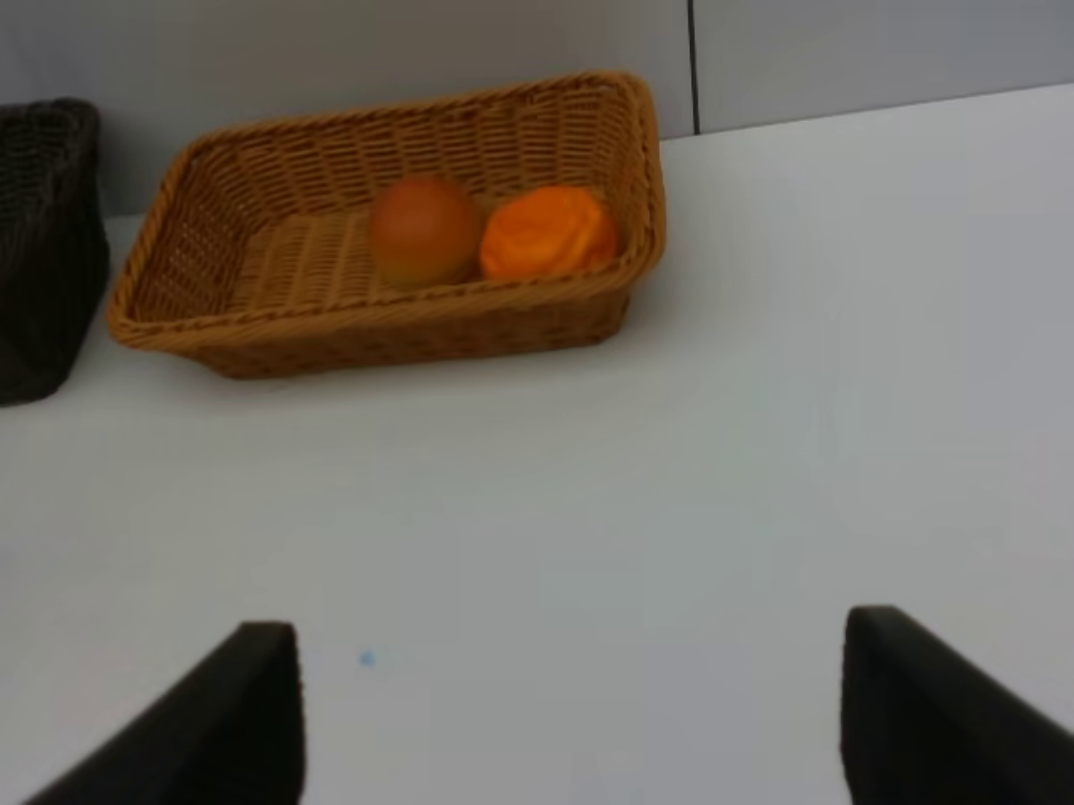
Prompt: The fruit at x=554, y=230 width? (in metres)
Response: 0.069

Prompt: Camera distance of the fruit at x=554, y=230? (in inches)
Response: 20.3

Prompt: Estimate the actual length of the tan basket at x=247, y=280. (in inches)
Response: 11.3

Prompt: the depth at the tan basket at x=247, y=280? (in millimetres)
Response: 625

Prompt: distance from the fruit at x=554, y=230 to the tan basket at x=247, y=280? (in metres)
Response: 0.217

